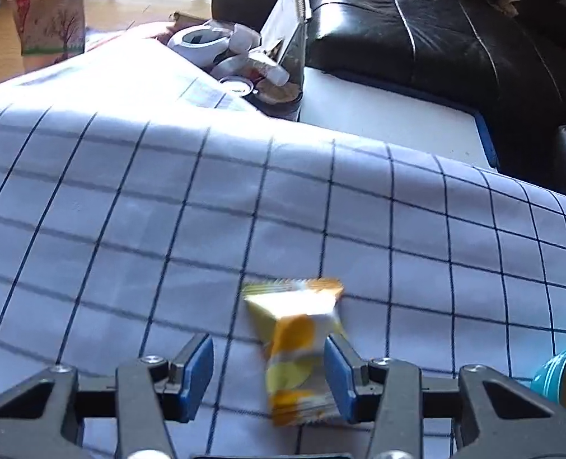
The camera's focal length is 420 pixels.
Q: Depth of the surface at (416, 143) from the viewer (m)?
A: 0.812 m.
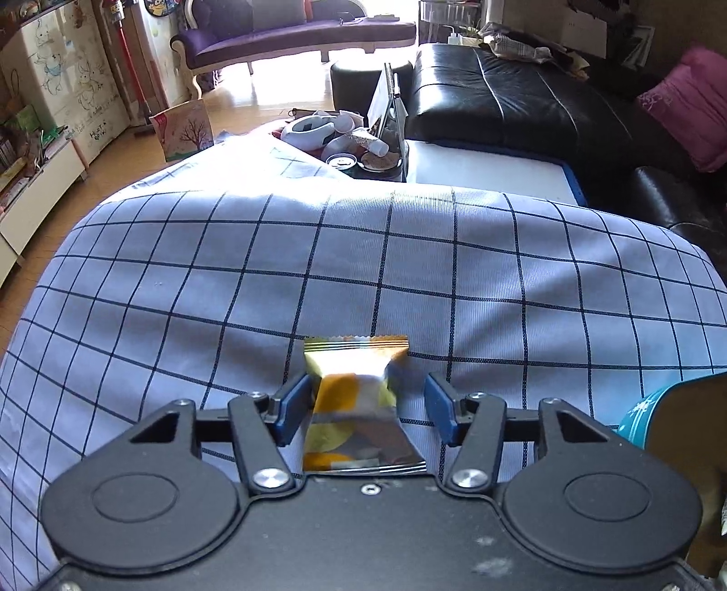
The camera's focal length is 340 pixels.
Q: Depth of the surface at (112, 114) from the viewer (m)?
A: 1.587 m.
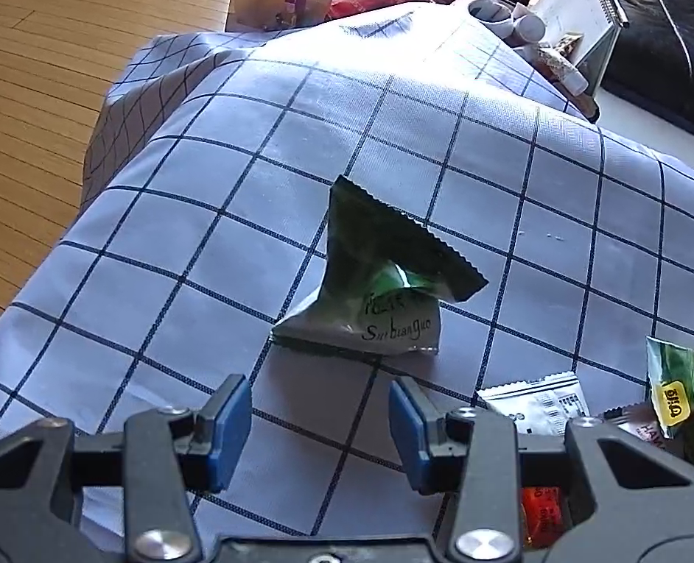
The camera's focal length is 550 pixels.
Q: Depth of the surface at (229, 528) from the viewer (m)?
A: 0.170 m.
